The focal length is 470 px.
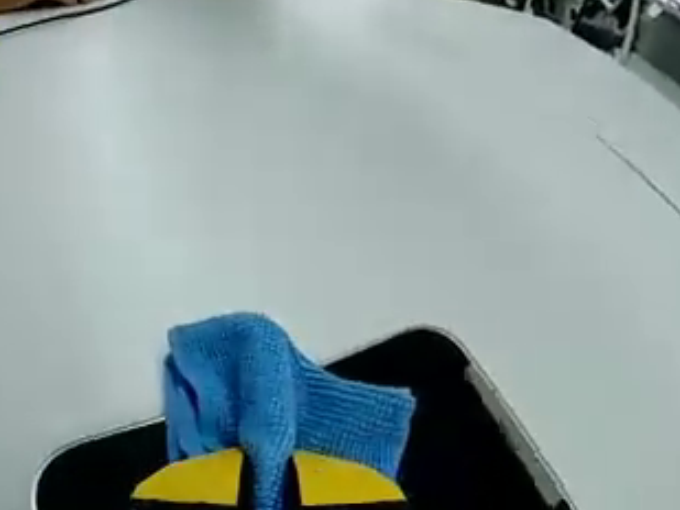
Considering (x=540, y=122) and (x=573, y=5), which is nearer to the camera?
(x=540, y=122)

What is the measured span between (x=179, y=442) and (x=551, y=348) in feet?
0.53

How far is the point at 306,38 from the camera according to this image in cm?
40.8

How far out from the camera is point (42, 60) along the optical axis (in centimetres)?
28.8

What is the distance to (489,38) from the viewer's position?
60.0cm

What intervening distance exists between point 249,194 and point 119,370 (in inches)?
4.33

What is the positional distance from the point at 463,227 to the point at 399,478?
5.69 inches

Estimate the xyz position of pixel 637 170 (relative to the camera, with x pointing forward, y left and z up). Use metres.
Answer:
(0.396, -0.306, 0.080)

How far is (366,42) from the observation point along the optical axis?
43.4 cm

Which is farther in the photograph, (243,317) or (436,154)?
(436,154)

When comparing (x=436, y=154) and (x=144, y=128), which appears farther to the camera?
(x=436, y=154)

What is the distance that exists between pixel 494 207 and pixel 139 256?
0.648 feet

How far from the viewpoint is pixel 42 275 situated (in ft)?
0.51

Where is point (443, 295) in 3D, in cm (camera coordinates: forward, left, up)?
(20.3, -4.6, -1.8)

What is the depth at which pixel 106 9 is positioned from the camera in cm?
39.6

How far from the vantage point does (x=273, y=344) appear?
133 mm

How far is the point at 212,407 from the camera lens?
0.12 metres

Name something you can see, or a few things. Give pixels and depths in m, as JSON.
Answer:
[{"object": "cloth", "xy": [273, 394], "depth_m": 0.120}]
